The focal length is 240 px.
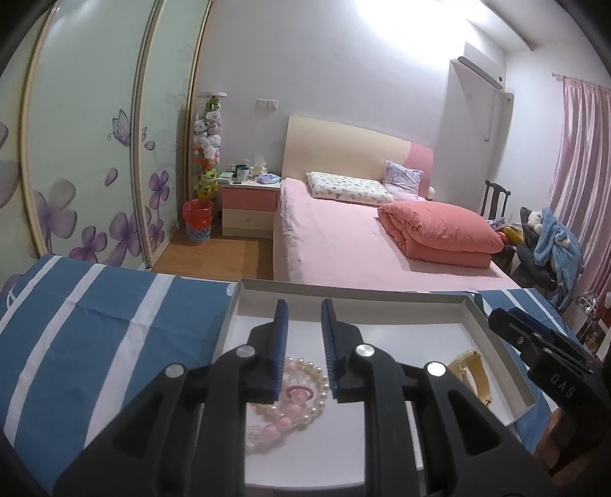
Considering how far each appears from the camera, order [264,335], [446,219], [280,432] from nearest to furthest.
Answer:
1. [264,335]
2. [280,432]
3. [446,219]

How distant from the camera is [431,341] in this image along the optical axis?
0.817 ft

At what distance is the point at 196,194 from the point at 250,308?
1970 millimetres

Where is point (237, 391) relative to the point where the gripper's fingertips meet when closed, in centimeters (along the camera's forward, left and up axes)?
(-7.4, 1.9, -0.6)

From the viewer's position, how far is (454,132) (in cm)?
196.2

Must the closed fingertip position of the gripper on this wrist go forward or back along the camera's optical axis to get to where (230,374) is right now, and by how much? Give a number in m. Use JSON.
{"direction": "back", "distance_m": 0.067}

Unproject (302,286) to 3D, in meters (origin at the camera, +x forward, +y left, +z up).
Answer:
(0.267, 0.003, -0.043)

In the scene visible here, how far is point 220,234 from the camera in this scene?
1907 mm

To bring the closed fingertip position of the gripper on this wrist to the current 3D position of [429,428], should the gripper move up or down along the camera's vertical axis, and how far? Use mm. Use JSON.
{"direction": "down", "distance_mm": 18}

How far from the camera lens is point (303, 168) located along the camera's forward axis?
1.96 metres

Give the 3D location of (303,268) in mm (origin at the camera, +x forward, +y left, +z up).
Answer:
(920, 7, -74)

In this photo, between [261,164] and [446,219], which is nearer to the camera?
[446,219]

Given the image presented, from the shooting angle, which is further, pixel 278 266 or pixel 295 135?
pixel 295 135

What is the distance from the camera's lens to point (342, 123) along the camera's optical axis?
186.7 cm

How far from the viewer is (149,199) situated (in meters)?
1.27

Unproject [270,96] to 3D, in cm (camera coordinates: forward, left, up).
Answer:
(169.0, 29.7, 130.5)

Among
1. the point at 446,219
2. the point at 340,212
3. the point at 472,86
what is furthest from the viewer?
the point at 472,86

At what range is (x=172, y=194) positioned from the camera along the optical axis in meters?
1.67

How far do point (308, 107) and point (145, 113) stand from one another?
1334mm

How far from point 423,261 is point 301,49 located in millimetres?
1946

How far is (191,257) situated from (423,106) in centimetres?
251.4

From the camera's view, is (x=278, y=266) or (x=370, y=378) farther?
(x=278, y=266)

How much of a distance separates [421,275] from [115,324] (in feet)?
3.65

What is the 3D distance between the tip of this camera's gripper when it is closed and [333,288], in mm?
145

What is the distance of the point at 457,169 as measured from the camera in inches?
85.44

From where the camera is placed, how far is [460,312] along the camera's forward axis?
28.8 cm

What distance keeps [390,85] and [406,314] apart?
2271mm
